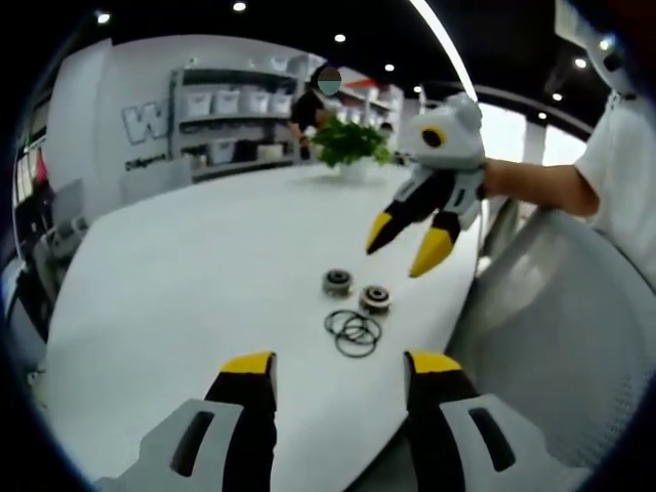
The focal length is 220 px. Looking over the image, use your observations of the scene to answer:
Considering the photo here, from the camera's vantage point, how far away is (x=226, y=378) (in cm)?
7.5

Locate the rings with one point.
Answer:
[354,330]

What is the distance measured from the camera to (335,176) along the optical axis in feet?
3.45

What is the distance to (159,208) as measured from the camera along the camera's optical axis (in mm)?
589

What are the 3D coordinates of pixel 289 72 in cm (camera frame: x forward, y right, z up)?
(203.2, -58.2, 229.4)

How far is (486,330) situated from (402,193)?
0.689ft

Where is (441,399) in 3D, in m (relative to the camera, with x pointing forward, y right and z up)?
(0.059, 0.038, -0.053)

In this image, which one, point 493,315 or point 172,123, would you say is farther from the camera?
point 172,123

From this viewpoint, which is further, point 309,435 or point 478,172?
point 478,172

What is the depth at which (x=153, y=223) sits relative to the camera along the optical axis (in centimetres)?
46.6

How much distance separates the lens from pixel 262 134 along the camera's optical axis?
96.99 inches

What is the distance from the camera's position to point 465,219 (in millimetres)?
167

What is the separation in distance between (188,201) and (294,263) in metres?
0.60

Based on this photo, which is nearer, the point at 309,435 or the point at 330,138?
the point at 309,435

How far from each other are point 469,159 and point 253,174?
1129mm

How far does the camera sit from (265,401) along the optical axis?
0.07 meters

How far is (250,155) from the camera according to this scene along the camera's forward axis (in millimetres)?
2234

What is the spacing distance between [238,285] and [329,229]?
248 millimetres
